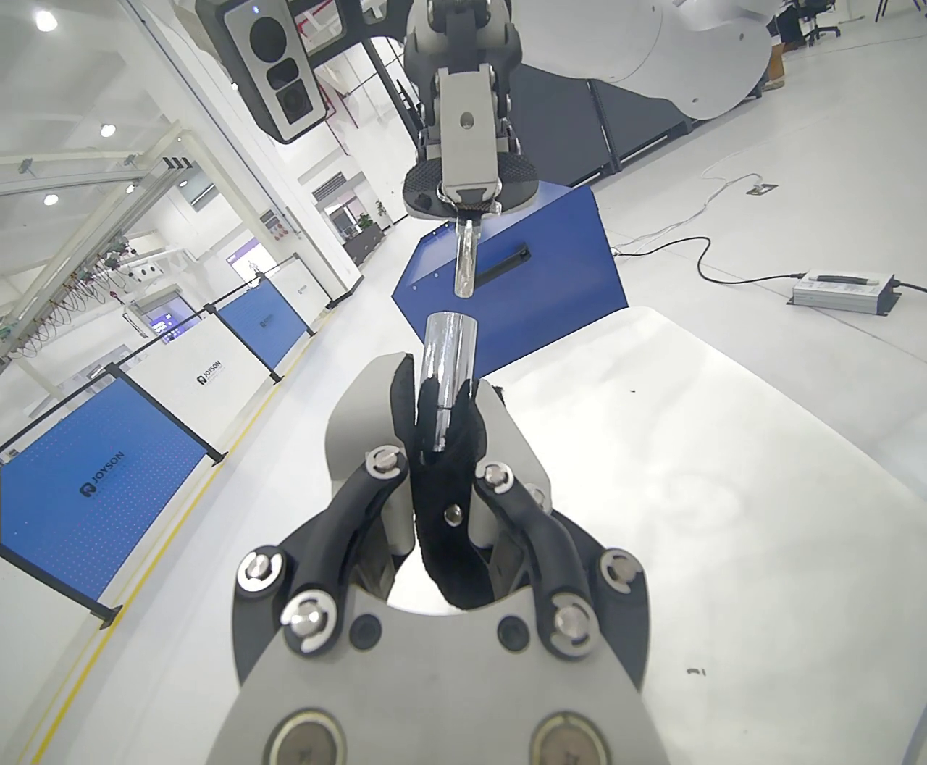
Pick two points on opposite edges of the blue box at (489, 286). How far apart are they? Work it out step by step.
True size ≈ 40.0 cm
Opposite edges: (410, 326), (604, 231)
Size in pixels = √((604 − 410)² + (326 − 231)²) = 216 px
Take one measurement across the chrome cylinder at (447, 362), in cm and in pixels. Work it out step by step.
True size ≈ 5.0 cm
Opposite edges: (437, 451), (454, 312)
Size in pixels = √((454 − 437)² + (451 − 312)²) = 140 px
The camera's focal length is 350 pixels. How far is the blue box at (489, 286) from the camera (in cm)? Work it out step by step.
Depth = focal length × true size ÷ size in pixels = 350 × 40.0 ÷ 216 = 64.8 cm
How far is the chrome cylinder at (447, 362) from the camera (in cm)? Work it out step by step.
Depth = focal length × true size ÷ size in pixels = 350 × 5.0 ÷ 140 = 12.5 cm
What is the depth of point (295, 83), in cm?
16.6
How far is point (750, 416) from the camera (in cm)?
34.7
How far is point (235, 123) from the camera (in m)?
4.34
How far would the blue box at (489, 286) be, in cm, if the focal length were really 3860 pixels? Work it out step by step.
Depth = focal length × true size ÷ size in pixels = 3860 × 40.0 ÷ 216 = 714.8 cm
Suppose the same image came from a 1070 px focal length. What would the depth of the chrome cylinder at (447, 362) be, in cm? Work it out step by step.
Depth = focal length × true size ÷ size in pixels = 1070 × 5.0 ÷ 140 = 38.2 cm
